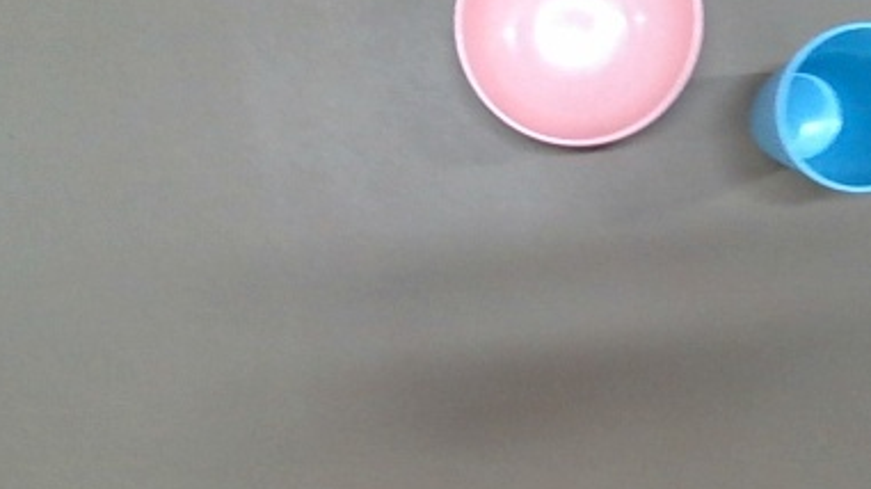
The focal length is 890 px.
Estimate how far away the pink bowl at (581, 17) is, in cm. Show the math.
Real size ≈ 13.8 cm
Opposite edges: (456, 21), (702, 21)
Size in pixels = 702 - 456 = 246 px
Distance from the camera = focal length * real size / size in pixels = 890 * 13.8 / 246 = 49.9 cm
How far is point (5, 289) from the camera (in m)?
0.574
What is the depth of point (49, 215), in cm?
56.8
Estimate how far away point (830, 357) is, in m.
0.556
